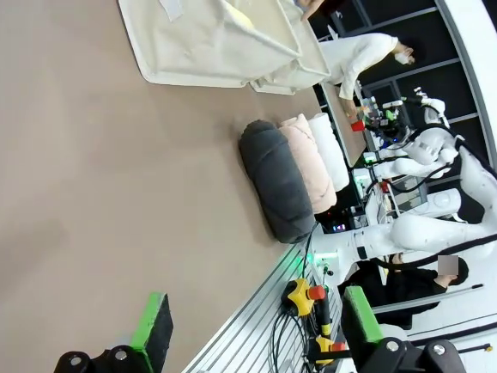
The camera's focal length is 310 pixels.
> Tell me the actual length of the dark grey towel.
~21.0 cm
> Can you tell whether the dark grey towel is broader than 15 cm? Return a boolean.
false
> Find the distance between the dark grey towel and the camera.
~48.6 cm
